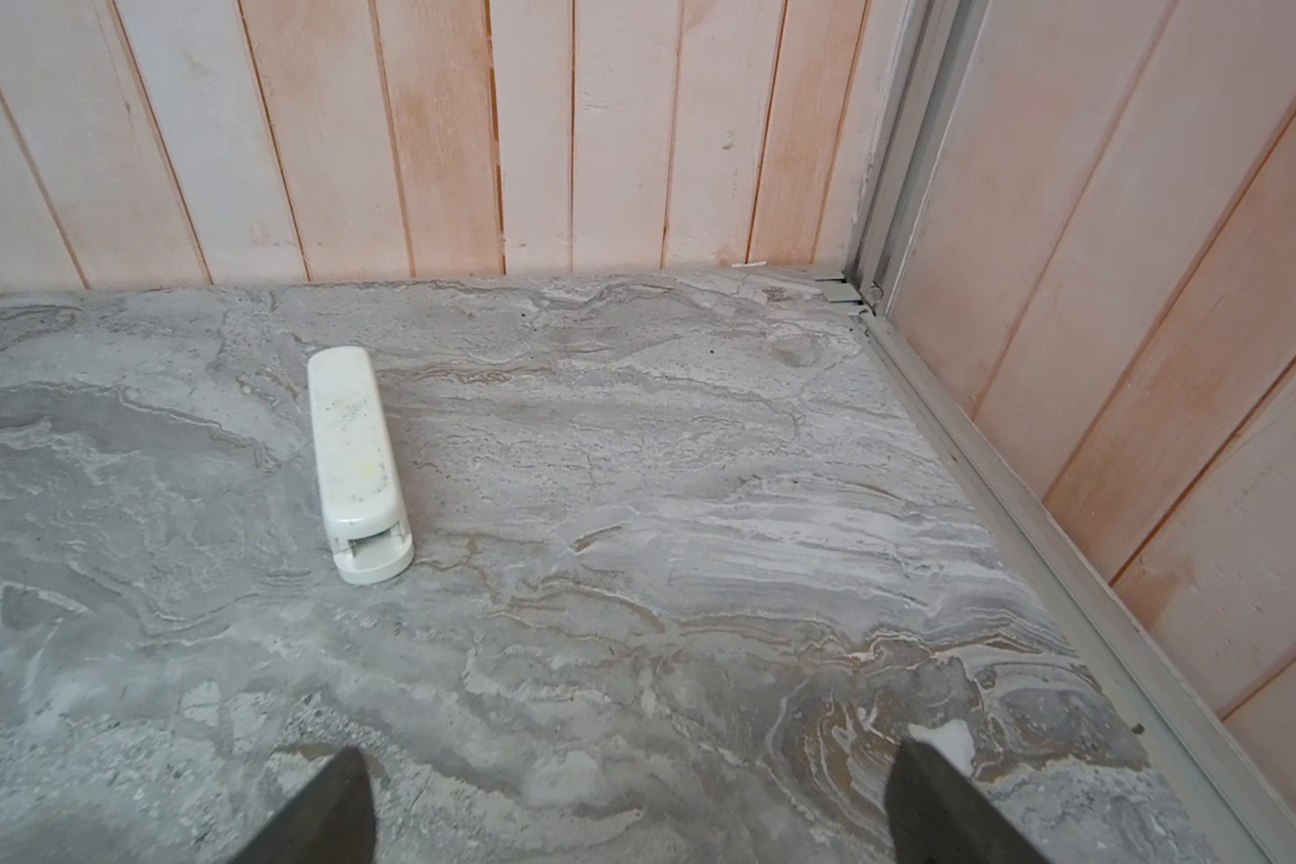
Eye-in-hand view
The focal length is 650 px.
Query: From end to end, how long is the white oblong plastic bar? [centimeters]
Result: 11.0
